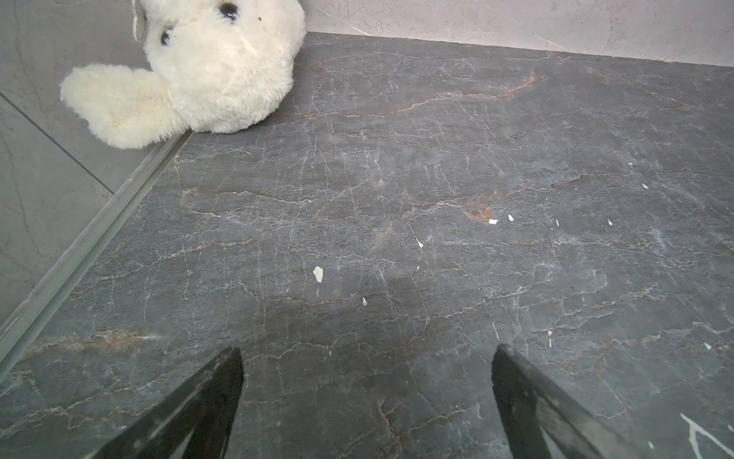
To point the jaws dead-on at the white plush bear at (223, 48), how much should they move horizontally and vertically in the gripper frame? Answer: left by 10.1 cm, up by 10.7 cm
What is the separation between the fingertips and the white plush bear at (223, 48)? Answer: 21.2 cm
